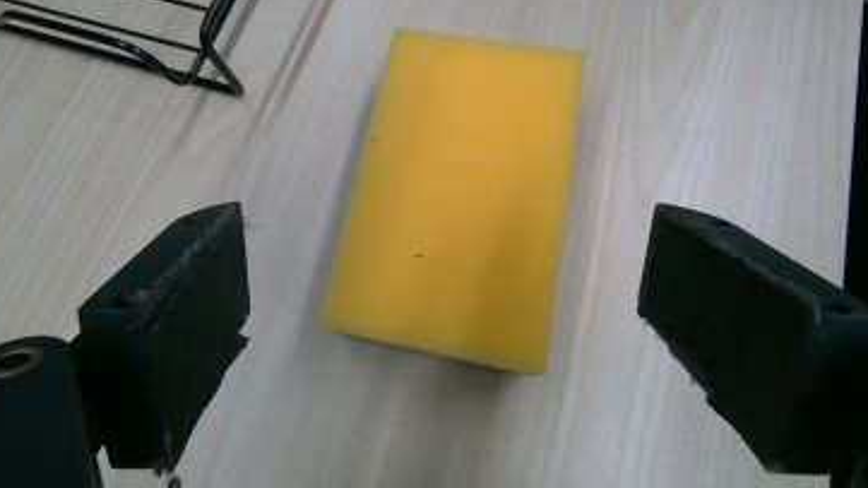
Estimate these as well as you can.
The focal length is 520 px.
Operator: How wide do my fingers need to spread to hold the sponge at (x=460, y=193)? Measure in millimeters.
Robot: Approximately 66 millimeters
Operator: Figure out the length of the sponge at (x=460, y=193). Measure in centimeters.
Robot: Approximately 10.7 centimeters
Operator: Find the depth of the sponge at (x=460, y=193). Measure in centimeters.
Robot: Approximately 16.5 centimeters
